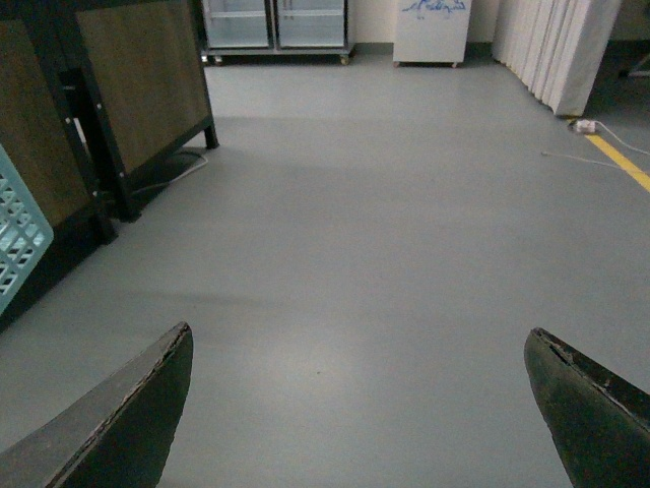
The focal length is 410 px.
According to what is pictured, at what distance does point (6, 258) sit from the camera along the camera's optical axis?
450 mm

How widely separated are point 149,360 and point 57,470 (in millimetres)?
25

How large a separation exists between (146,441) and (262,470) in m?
0.603

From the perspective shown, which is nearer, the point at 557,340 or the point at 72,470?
the point at 72,470

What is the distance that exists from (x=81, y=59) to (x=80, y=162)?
25.3cm

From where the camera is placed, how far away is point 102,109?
3.505 feet

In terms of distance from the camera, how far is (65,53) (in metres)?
0.959

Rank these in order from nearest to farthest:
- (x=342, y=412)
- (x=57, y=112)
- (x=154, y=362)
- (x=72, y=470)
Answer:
(x=72, y=470) < (x=154, y=362) < (x=342, y=412) < (x=57, y=112)

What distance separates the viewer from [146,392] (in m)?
0.076

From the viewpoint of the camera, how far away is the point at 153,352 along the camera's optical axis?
0.084 m

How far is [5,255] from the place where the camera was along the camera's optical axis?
17.66 inches

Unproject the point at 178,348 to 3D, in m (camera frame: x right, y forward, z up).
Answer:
(-0.032, 0.088, -0.022)

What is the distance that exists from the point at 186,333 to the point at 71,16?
1202mm

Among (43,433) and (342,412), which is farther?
(342,412)

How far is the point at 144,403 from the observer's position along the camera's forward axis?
7.6cm

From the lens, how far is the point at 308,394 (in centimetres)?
71.1

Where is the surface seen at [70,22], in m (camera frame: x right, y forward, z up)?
(-0.615, 0.968, 0.546)

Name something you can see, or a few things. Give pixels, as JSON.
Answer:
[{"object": "grey floor", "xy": [386, 234]}, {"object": "white cabinet", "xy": [432, 31]}, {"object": "white cable", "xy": [571, 157]}, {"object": "white pleated curtain", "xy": [554, 46]}]
